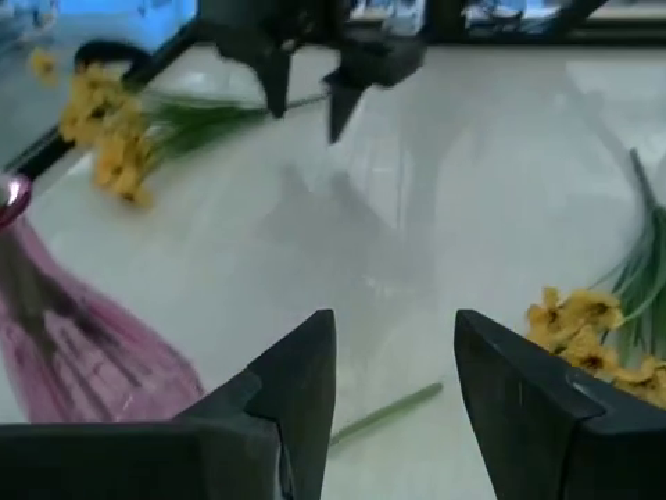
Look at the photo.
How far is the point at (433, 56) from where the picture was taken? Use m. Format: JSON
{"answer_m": 0.578}
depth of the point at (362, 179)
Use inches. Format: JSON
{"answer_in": 15.1}
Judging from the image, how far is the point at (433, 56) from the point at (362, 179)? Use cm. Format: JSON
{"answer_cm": 29.3}
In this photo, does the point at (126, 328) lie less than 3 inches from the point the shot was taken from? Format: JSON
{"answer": false}
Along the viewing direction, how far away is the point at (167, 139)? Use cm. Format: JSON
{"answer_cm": 42.7}
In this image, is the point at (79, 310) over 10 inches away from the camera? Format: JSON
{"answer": false}
